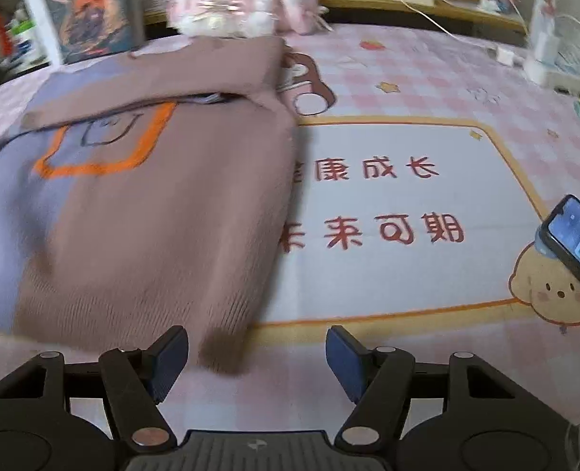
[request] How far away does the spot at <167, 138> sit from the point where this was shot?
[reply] 29.3 centimetres
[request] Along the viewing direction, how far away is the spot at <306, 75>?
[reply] 37.8 centimetres
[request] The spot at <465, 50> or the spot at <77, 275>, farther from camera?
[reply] the spot at <465, 50>
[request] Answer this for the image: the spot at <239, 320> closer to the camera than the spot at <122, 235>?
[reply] yes
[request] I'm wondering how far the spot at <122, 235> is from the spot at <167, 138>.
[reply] 10.9 centimetres
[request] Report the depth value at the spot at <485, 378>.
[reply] 7.6 centimetres
